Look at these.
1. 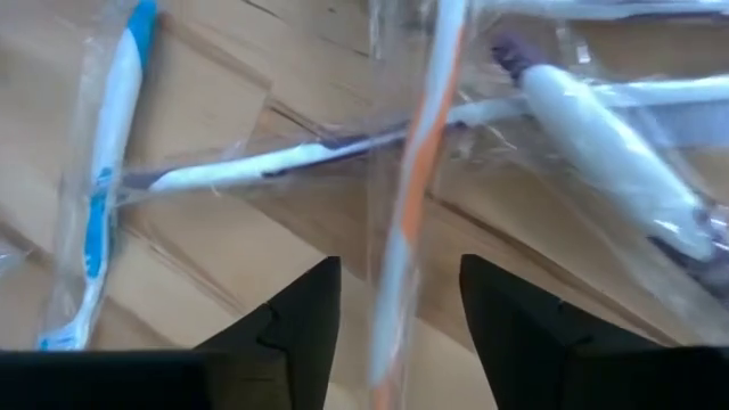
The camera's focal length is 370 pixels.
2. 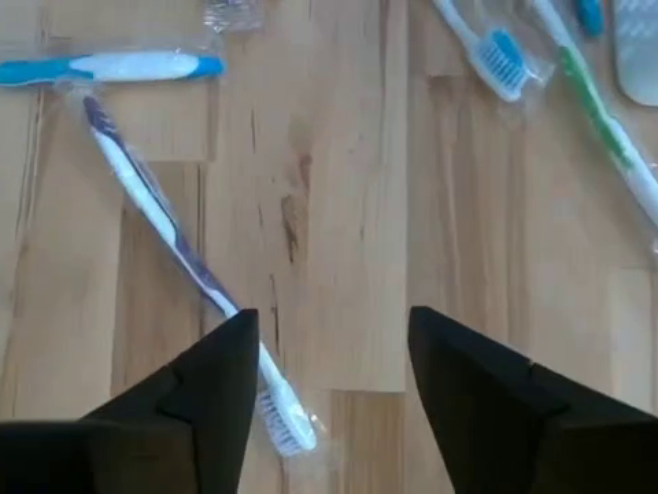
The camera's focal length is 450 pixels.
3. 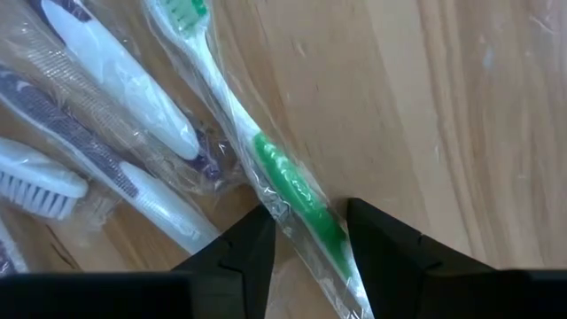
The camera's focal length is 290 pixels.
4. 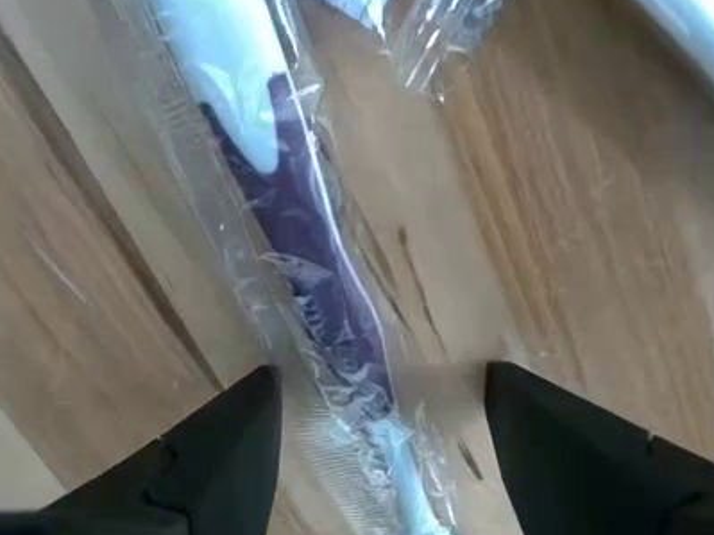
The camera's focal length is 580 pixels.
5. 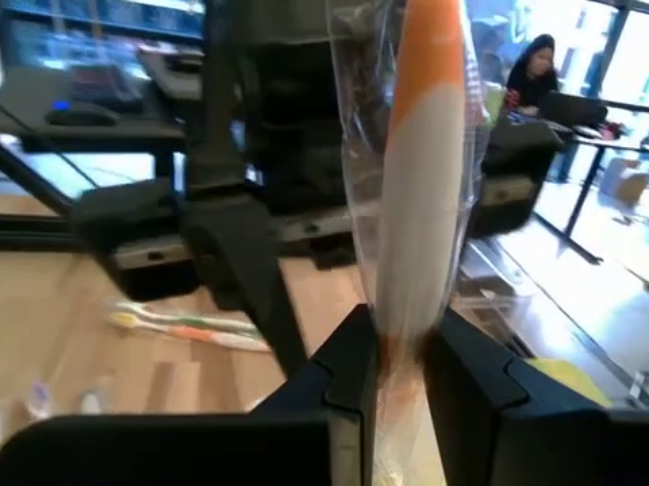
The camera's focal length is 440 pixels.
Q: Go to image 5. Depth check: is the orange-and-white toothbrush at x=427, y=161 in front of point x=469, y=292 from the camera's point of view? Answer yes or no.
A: Yes.
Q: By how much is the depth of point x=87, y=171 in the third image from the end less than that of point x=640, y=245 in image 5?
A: 3.007m.
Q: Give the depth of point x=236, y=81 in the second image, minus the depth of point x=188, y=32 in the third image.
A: 0.117m.
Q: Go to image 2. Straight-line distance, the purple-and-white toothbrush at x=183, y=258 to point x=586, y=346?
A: About 0.178m.
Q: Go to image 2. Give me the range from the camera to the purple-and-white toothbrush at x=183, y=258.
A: About 0.195m.
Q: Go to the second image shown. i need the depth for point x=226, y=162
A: About 0.202m.
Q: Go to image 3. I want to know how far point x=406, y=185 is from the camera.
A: About 0.103m.
